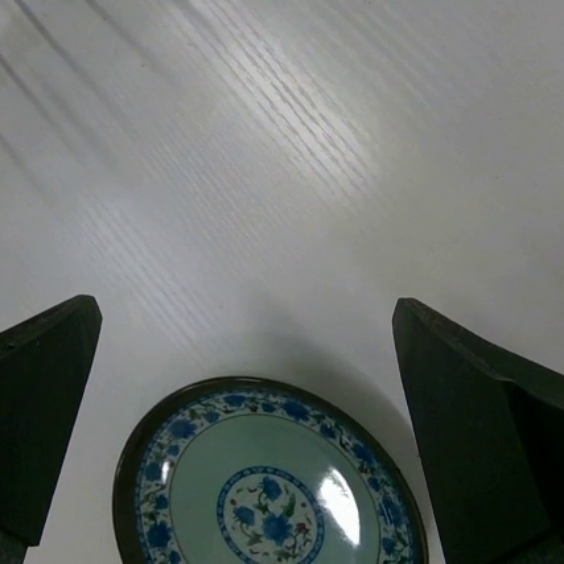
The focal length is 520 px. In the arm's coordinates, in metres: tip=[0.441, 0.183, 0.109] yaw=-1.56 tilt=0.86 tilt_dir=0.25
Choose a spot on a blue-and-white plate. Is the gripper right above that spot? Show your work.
Blue-and-white plate: at (268, 486)
Going straight down, the gripper lands at: (307, 276)
Offset right in the image ≈ -0.018 m
Offset up in the image ≈ -0.102 m
Image right, in the arm's axes = (cos(yaw), sin(yaw)) = (cos(-1.56), sin(-1.56)) = (0.011, -1.000)
Image up, in the arm's axes = (-sin(yaw), cos(yaw)) = (1.000, 0.011)
Move = offset right × image right + offset up × image up = -0.018 × (0.011, -1.000) + (-0.102) × (1.000, 0.011) = (-0.102, 0.017) m
Goal = tip + move = (0.441, 0.183) + (-0.102, 0.017) = (0.339, 0.200) m
Length of the move = √((-0.102)² + 0.017²) = 0.103 m
Lined up (within 0.02 m)? 0.103 ≥ 0.02, so no
